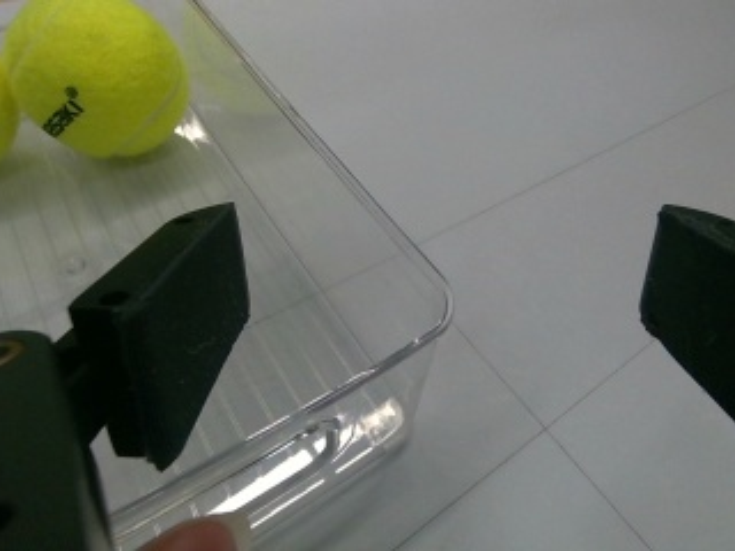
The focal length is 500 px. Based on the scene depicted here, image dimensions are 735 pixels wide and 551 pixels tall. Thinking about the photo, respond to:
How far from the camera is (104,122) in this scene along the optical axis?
0.672 feet

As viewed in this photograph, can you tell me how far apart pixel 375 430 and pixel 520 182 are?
146 mm

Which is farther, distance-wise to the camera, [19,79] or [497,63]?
[497,63]

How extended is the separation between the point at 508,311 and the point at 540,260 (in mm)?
33

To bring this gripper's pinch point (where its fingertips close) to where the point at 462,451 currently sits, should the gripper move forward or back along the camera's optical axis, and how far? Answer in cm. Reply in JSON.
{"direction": "forward", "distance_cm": 5.7}

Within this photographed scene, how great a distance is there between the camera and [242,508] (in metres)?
0.151

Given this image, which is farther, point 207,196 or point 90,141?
point 207,196

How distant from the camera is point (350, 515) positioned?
152 millimetres

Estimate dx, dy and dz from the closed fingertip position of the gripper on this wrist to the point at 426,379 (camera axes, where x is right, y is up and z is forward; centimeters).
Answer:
(0.7, -4.3, 7.4)

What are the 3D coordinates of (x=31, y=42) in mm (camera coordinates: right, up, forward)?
(-123, 86, 195)

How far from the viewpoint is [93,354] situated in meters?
0.071

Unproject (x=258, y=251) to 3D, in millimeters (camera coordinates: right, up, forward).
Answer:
(-45, 10, 213)

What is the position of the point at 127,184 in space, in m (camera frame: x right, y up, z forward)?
(-0.108, 0.041, 0.236)

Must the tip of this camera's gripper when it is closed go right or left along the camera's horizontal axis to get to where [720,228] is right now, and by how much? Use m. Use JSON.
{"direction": "right", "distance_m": 0.045}

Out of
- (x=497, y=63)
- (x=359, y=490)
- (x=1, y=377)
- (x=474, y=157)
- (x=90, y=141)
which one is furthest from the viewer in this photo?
(x=497, y=63)

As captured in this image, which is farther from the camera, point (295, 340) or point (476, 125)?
point (476, 125)

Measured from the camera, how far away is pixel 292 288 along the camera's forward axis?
0.201 m

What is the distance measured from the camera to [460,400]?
175 millimetres

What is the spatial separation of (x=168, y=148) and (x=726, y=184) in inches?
11.43

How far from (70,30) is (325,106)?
121 mm

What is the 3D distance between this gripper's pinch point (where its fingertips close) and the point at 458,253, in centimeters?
11.2

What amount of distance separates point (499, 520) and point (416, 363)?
58 mm

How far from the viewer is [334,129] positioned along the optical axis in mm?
264

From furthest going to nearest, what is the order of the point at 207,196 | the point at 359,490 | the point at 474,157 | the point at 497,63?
the point at 497,63
the point at 474,157
the point at 207,196
the point at 359,490

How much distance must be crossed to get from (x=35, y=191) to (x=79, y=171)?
0.064 feet

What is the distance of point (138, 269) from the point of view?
7.8cm

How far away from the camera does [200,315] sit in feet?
0.282
